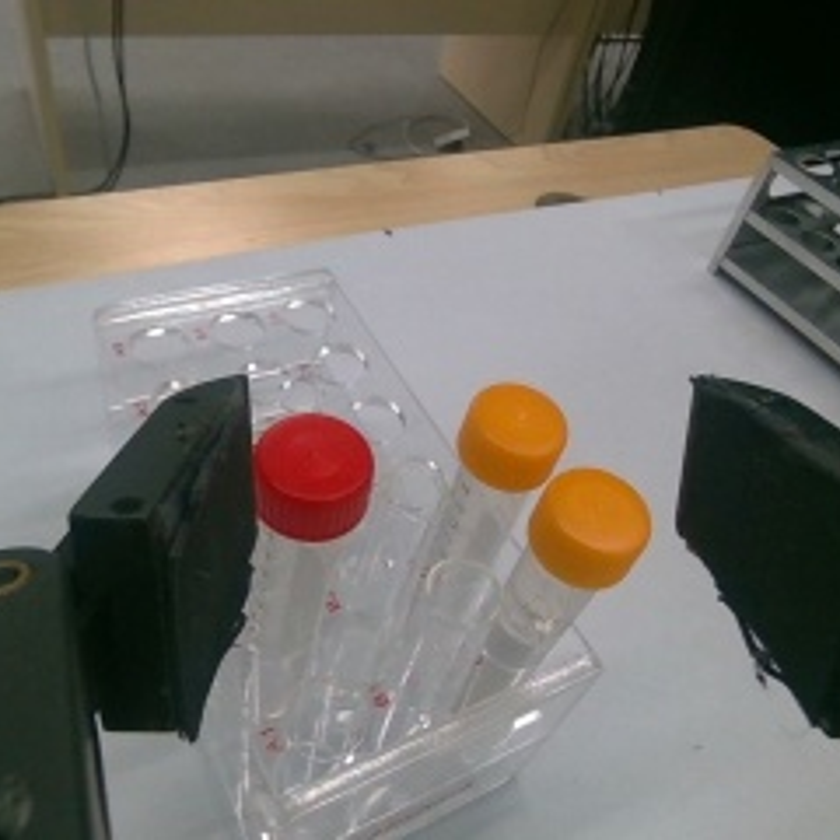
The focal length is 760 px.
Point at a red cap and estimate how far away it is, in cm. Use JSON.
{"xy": [313, 456], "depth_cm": 12.8}
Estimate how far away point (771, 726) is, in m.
0.247
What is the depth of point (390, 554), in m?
0.188
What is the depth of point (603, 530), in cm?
13.7
